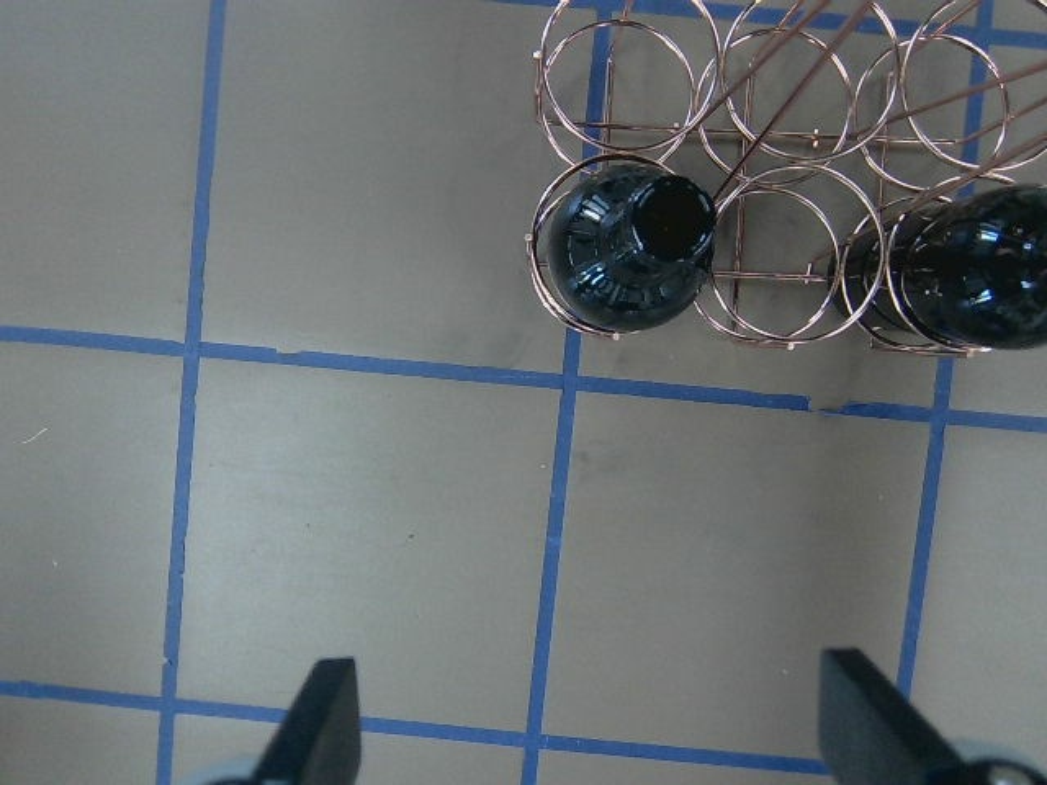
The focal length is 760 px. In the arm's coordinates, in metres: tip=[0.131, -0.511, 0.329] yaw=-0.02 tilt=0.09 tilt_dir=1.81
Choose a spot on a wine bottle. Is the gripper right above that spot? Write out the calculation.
Wine bottle: at (630, 233)
Spot straight below the gripper: (560, 479)
Gap right in the picture ≈ 0.019 m
Gap up in the picture ≈ 0.106 m
Picture right, in the arm's axes = (cos(yaw), sin(yaw)) = (cos(-0.02), sin(-0.02)) = (1.000, -0.020)
Picture up, in the arm's axes = (-sin(yaw), cos(yaw)) = (0.020, 1.000)
Move = gap right × picture right + gap up × picture up = 0.019 × (1.000, -0.020) + 0.106 × (0.020, 1.000) = (0.021, 0.106) m
New position = tip + move = (0.131, -0.511) + (0.021, 0.106) = (0.152, -0.405) m
Length of the move = √(0.021² + 0.106²) = 0.108 m
Lined up (within 0.02 m)? 0.108 ≥ 0.02, so no
